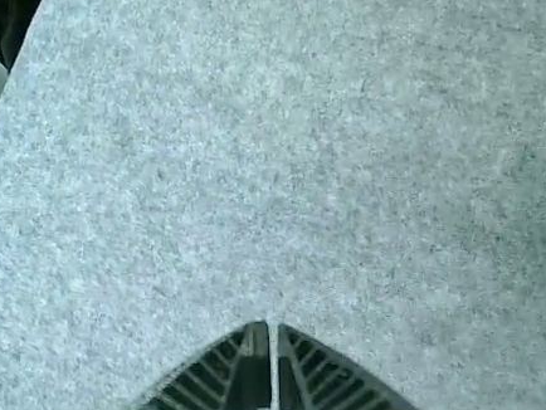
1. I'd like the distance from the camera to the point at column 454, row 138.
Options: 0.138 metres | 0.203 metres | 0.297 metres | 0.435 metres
0.297 metres
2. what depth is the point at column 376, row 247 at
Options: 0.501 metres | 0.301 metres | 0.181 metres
0.301 metres
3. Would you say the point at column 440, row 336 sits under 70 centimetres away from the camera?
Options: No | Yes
Yes
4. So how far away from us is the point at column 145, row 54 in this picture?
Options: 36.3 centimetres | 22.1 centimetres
36.3 centimetres
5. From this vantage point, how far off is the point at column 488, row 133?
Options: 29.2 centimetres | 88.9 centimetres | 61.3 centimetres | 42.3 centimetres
29.2 centimetres
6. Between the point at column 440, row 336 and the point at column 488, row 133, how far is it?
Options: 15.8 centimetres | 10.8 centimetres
10.8 centimetres
